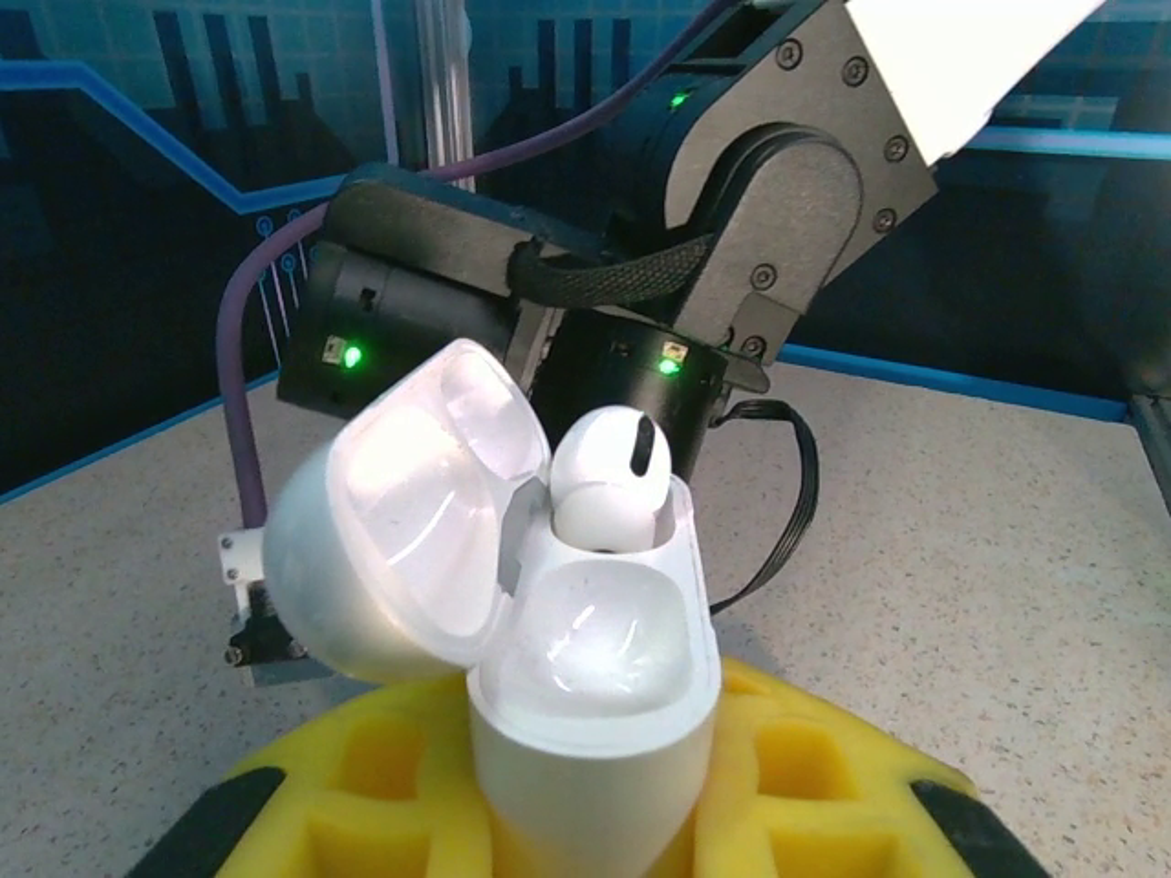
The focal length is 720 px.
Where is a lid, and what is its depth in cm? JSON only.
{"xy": [412, 513], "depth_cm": 6.0}
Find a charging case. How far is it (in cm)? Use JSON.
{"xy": [595, 695], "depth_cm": 5.6}
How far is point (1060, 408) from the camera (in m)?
0.639
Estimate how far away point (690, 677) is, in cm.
5.9
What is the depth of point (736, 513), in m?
0.470
